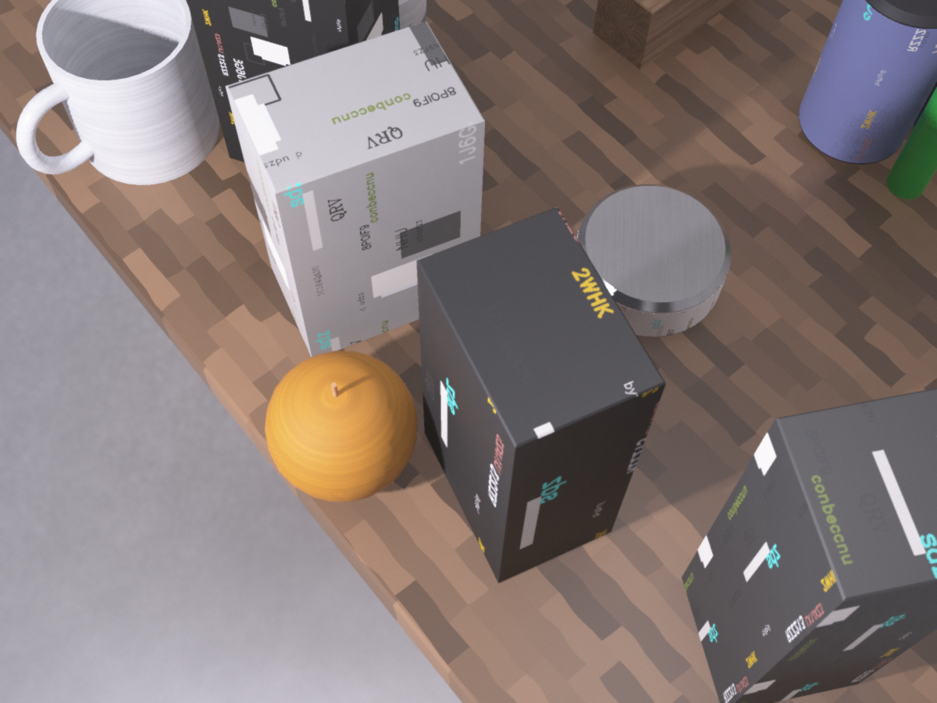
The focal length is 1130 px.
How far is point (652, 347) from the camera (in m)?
0.632
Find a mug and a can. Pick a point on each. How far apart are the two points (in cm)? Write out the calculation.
Mug: pixel (132, 112), depth ~ 62.4 cm
Can: pixel (657, 256), depth ~ 61.9 cm
Gap in the image plane ~ 29.9 cm
Depth gap = 62.4 - 61.9 = 0.5 cm
Distance = sqrt(gap in the image plane**2 + depth gap**2) = sqrt(29.9**2 + 0.5**2) = 29.9 cm
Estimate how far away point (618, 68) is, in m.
0.729
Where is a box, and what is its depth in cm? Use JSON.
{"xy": [361, 178], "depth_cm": 50.7}
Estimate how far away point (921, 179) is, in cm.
66.5
